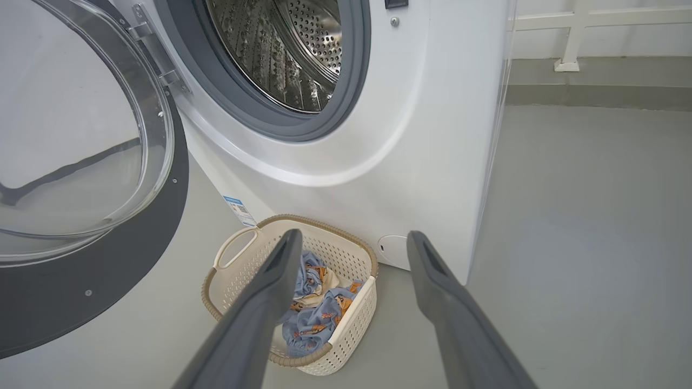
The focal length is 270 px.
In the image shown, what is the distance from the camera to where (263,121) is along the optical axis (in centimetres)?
46.0

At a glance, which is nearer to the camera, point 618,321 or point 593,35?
point 618,321

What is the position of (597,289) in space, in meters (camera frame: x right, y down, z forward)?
(0.438, 0.168, 0.458)

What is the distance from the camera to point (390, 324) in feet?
1.634

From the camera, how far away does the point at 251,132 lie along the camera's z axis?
0.488 metres

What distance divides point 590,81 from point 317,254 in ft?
3.205

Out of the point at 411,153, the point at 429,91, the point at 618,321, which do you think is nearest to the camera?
the point at 429,91

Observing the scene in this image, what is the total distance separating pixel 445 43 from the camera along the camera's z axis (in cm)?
25.2

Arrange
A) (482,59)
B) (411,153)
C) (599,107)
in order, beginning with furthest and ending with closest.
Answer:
(599,107) > (411,153) > (482,59)

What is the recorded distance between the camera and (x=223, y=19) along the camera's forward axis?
0.472 m

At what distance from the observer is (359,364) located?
0.458m

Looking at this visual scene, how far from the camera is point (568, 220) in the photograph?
0.573 m

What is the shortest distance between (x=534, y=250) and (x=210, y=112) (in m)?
0.688

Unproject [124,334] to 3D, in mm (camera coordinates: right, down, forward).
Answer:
(-507, 322, 595)

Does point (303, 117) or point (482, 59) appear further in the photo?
point (303, 117)

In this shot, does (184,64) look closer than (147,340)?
Yes

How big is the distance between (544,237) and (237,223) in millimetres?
767

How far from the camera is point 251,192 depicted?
60.0 cm

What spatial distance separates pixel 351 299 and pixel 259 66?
490 mm

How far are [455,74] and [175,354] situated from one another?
2.256 feet

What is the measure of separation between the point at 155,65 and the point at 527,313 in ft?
2.452

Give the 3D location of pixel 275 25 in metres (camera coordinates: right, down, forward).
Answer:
(-0.161, -0.380, 0.606)

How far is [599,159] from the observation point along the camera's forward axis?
677 mm
